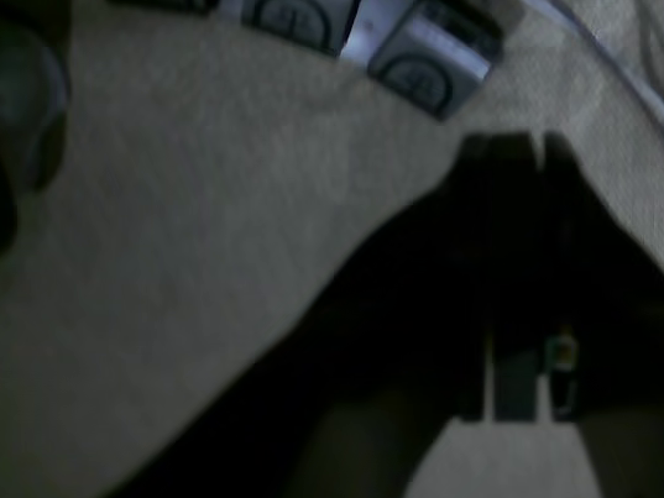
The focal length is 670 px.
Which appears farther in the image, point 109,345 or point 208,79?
point 109,345

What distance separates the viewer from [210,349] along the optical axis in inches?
36.27

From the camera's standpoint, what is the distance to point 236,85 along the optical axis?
0.65m

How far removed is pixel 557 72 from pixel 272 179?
1.010 ft

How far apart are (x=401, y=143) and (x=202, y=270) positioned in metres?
0.31

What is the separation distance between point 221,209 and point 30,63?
21.6cm

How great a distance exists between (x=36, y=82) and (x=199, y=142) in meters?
0.15

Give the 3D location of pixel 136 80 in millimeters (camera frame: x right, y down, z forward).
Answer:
(-177, -160, 684)

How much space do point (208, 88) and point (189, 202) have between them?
0.14 metres

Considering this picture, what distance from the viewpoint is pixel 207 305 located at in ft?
2.85

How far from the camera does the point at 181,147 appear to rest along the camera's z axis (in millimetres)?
721

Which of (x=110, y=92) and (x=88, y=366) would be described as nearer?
(x=110, y=92)

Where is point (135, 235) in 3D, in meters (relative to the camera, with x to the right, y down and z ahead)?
(-0.208, -0.019, 0.823)

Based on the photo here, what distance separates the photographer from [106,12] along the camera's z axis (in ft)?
2.11

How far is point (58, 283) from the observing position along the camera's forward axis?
911 mm

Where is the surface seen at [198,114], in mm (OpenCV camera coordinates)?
(-123, -131, 689)

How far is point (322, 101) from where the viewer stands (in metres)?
0.64

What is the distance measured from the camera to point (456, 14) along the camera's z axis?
20.92 inches

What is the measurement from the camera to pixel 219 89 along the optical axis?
662 mm

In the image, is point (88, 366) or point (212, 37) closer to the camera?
point (212, 37)

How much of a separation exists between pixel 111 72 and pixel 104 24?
49mm
